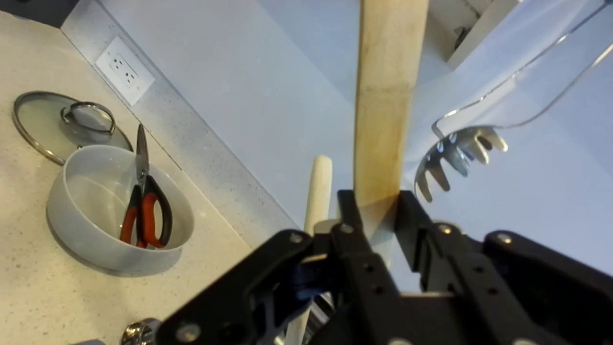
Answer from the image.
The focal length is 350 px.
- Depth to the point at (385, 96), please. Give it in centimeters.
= 14.1
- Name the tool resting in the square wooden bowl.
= The bowl is round and white rather than square and wooden, and it holds a pair of scissors.
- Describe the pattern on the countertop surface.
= Fine speckles on a cream background
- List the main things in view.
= Bowl, scissors, glass lid, wall outlet, wooden utensil, metal pasta server, countertop, black gripper
